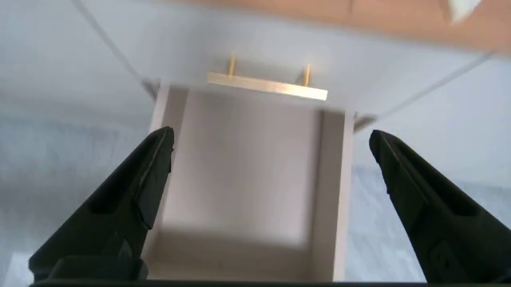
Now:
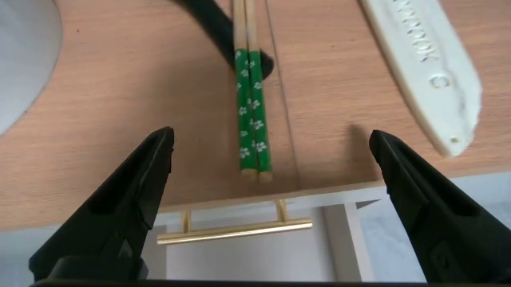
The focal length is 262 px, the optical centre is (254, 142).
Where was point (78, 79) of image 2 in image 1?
out of view
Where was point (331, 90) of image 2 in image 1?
out of view
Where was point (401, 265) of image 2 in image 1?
[362, 210]
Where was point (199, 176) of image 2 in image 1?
out of view
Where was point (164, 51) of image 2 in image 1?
out of view
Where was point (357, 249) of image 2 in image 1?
[340, 156]
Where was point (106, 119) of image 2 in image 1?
out of view
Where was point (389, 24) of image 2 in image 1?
out of view
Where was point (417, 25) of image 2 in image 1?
out of view
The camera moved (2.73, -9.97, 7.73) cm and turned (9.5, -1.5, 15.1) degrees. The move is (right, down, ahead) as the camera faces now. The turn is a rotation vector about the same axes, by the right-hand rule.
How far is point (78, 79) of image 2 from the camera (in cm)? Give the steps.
In image 1: out of view, so can't triangulate
Depth by eye ~ 16.7 cm
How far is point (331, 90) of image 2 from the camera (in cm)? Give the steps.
In image 1: out of view, so can't triangulate
Depth by eye ~ 15.6 cm
